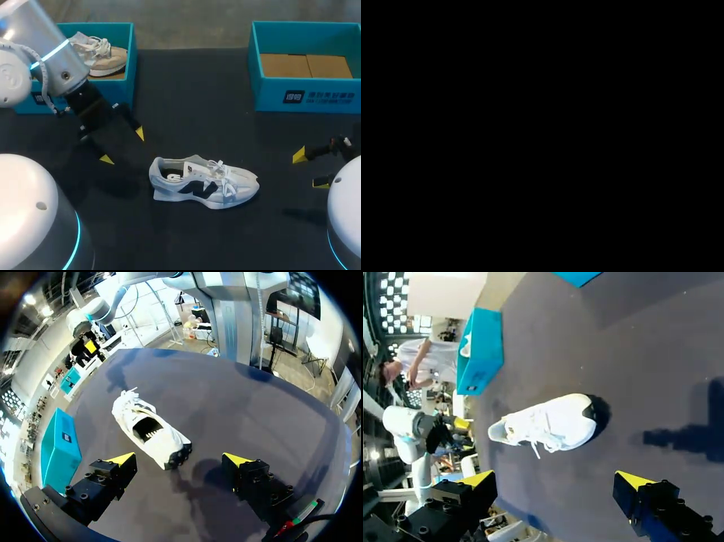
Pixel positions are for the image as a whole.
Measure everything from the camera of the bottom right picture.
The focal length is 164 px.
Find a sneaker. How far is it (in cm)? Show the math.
Position in the image: (549, 424)
Edges: (540, 403), (556, 451)
Size in the image = sqrt((556 - 540)^2 + (451 - 403)^2) = 51 px
Real size: about 9.5 cm
Distance = focal length * real size / size in the image = 164 * 9.5 / 51 = 30.5 cm
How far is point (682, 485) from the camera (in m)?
0.177
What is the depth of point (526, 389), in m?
0.479
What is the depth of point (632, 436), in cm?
24.7
